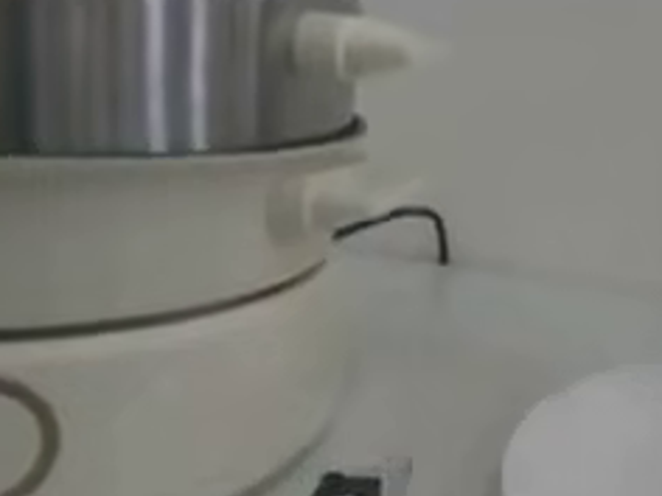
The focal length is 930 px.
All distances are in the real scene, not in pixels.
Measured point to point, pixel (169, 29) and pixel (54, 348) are 11.3 centimeters apart.
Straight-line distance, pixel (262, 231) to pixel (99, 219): 6.0 centimeters.
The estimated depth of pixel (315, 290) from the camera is 41.3 centimeters.
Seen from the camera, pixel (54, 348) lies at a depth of 33.7 centimeters.
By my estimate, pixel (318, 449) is 44.7 centimeters from the camera.
